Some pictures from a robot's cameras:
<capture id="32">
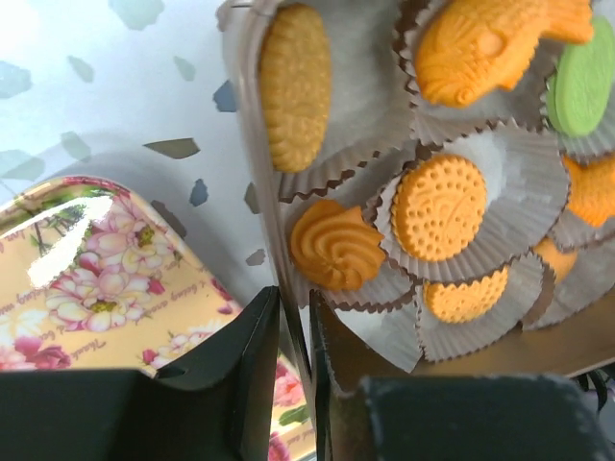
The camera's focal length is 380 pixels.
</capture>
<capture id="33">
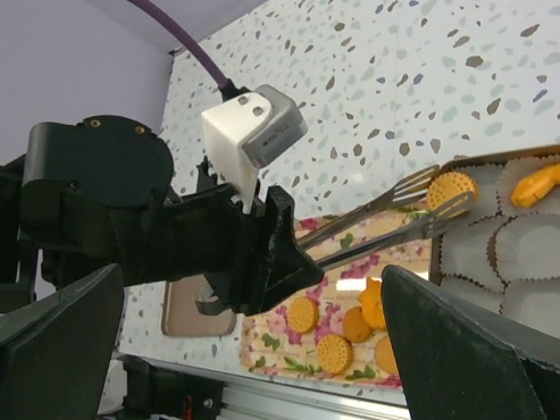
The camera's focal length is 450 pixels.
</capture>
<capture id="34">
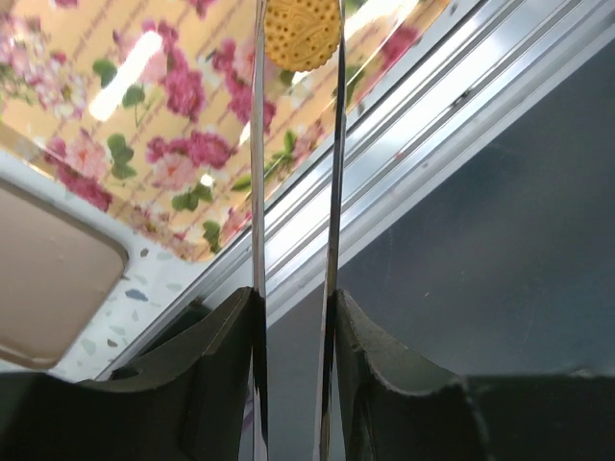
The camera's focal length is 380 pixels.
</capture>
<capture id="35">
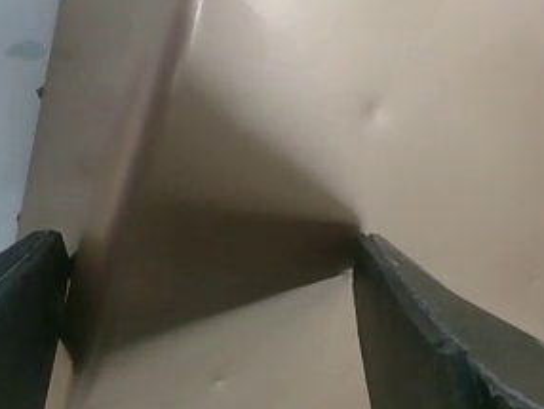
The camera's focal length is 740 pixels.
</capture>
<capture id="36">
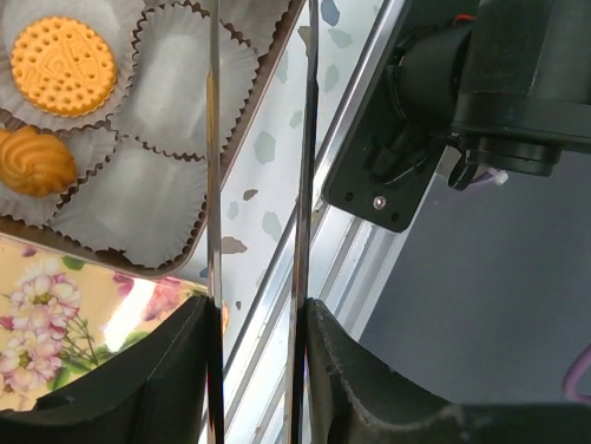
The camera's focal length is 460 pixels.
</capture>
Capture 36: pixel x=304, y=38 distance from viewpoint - 11.1 inches
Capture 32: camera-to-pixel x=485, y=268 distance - 7.3 inches
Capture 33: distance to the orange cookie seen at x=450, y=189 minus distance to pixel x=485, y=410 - 15.6 inches
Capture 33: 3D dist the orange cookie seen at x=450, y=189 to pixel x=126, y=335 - 27.1 inches
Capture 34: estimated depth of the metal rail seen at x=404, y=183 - 12.6 inches
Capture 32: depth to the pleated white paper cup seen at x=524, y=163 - 6.7 inches
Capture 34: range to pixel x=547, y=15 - 10.4 inches
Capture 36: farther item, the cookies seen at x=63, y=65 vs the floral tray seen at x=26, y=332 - the floral tray
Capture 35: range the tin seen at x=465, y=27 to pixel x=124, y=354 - 3.4 inches
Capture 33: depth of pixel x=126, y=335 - 34.6 inches
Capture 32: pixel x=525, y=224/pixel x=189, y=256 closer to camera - pixel x=189, y=256
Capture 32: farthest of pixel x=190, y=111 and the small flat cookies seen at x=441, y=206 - the small flat cookies seen at x=441, y=206
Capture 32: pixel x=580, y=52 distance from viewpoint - 5.5 inches
